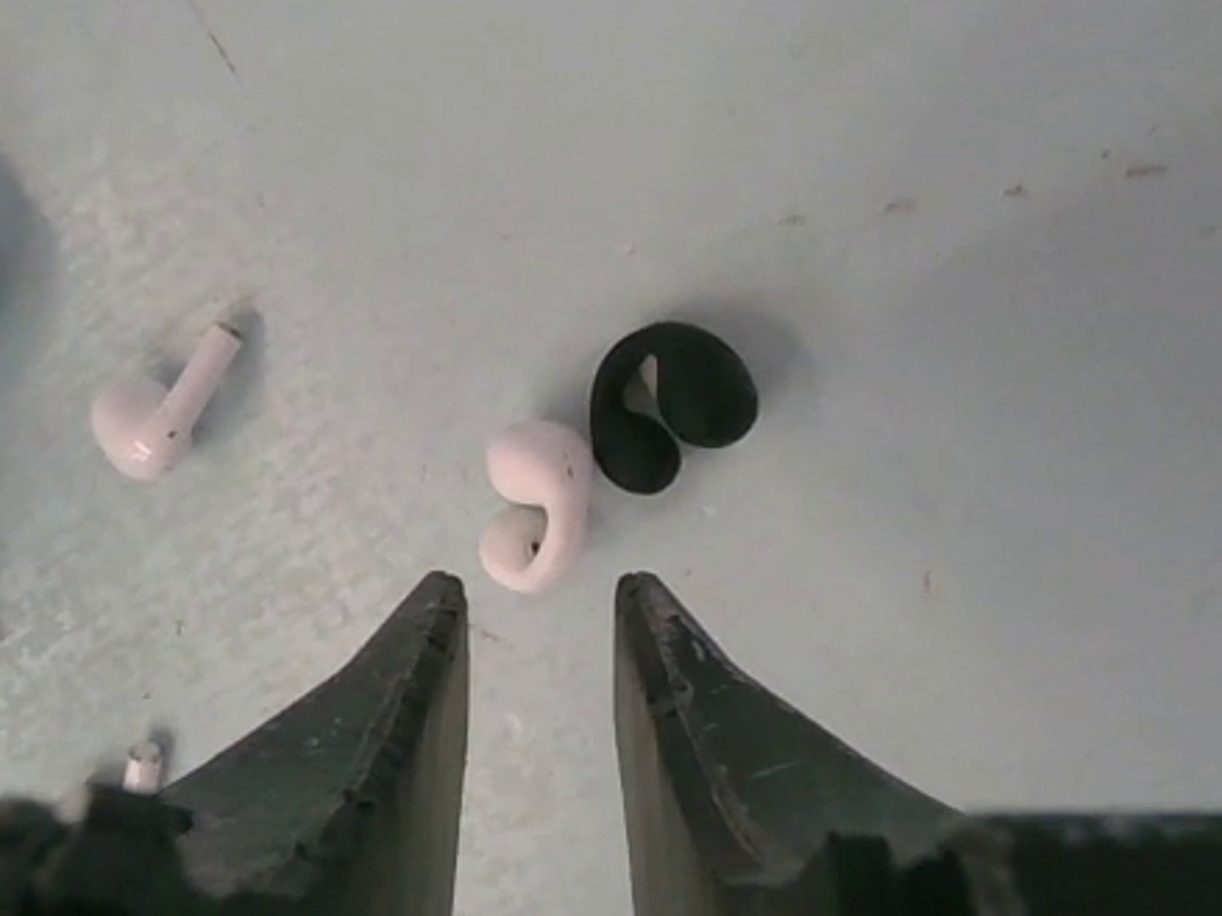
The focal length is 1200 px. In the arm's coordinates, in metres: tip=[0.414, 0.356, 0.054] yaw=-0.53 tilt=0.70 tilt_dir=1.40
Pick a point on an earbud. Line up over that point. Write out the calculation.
Earbud: at (535, 460)
Going straight down, the gripper lands at: (623, 496)
Gap right in the image ≈ -0.010 m
Gap up in the image ≈ 0.008 m
Image right, in the arm's axes = (cos(yaw), sin(yaw)) = (cos(-0.53), sin(-0.53)) = (0.863, -0.506)
Image up, in the arm's axes = (-sin(yaw), cos(yaw)) = (0.506, 0.863)
Move = gap right * image right + gap up * image up = -0.010 * (0.863, -0.506) + 0.008 * (0.506, 0.863) = (-0.005, 0.012) m
Goal = tip + move = (0.414, 0.356) + (-0.005, 0.012) = (0.409, 0.368) m
Length of the move = sqrt((-0.005)^2 + 0.012^2) = 0.013 m
Lined up already (within 0.02 m)? 0.013 < 0.02, so yes
